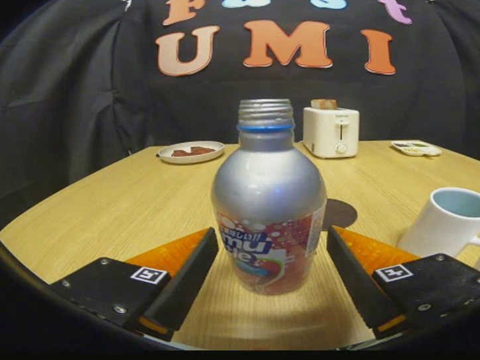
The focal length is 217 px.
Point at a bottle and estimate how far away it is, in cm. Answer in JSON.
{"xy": [268, 201], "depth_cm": 10.5}
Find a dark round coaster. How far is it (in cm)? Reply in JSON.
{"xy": [342, 213], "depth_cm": 26.7}
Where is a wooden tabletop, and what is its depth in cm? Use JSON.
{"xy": [127, 207], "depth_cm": 29.0}
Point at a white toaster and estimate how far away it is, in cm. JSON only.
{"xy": [330, 132], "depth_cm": 51.2}
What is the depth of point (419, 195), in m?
0.303
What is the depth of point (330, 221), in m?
0.247
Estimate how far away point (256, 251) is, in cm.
11.4
